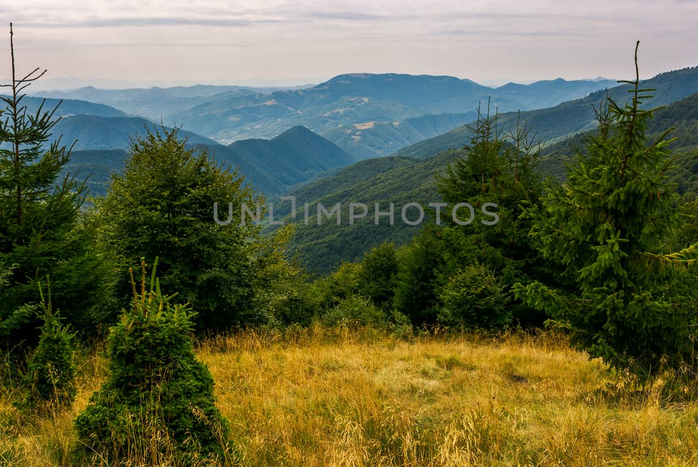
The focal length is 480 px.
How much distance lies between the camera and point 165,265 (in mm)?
12346

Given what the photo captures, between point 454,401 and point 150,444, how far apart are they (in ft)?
12.5

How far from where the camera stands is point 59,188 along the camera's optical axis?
8.93m

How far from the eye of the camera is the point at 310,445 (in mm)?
4845

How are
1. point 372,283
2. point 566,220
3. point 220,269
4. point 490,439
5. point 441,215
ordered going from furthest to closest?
point 372,283
point 441,215
point 220,269
point 566,220
point 490,439

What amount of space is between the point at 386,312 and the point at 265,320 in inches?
455

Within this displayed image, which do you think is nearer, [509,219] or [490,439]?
[490,439]

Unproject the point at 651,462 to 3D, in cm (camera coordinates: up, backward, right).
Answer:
(-205, -436, 271)

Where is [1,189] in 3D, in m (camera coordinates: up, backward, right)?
(0.77, -8.37, -6.04)

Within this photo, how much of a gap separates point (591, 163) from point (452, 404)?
5.88 meters

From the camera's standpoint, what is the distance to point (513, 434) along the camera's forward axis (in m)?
5.08

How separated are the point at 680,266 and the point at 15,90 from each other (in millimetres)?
11105

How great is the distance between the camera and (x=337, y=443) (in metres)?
4.54

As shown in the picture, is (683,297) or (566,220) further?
(566,220)

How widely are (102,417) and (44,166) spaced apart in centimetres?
618

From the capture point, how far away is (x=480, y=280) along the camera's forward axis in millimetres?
15664

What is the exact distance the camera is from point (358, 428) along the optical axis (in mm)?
4943

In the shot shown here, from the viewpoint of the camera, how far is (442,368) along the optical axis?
8362 millimetres

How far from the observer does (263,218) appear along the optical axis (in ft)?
61.5

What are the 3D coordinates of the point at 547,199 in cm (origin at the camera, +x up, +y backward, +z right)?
(57, -789, 329)

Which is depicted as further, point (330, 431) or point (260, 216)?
point (260, 216)

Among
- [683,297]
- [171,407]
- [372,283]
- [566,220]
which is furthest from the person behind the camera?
[372,283]

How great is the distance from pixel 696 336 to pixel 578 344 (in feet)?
4.81
